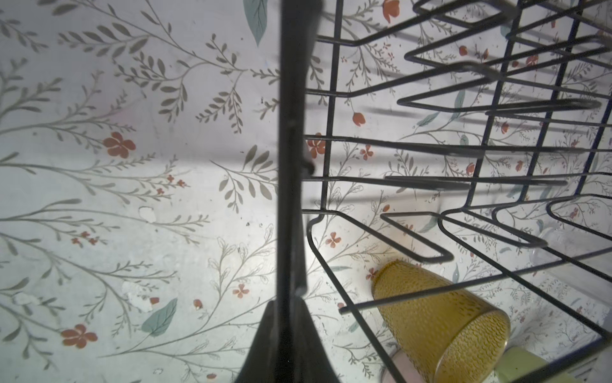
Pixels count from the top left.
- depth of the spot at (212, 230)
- About 15.0 cm.
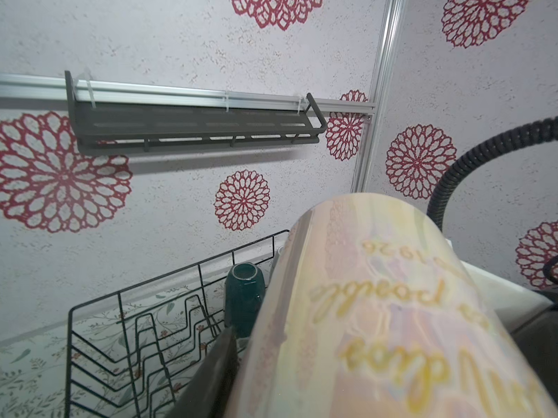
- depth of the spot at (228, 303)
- About 42.1 cm.
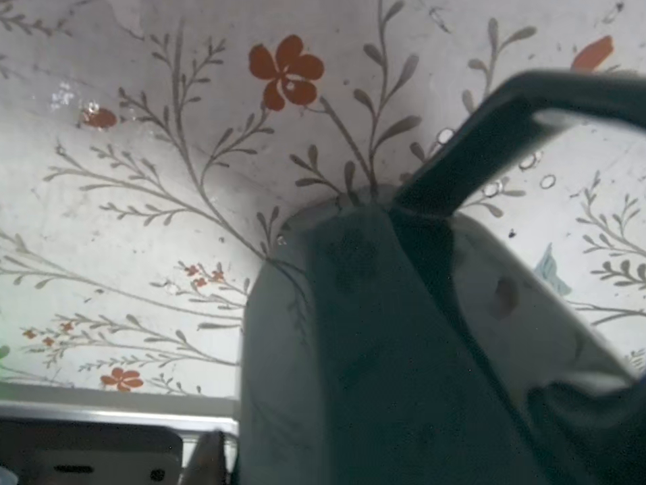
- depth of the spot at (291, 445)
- About 7.3 cm.
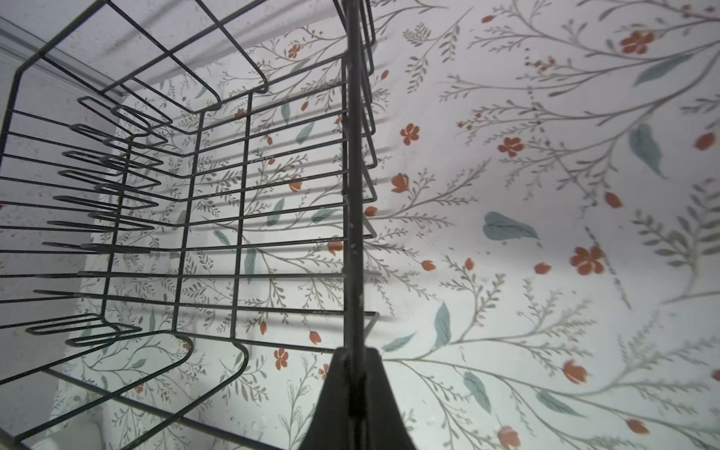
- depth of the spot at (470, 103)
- About 19.5 cm.
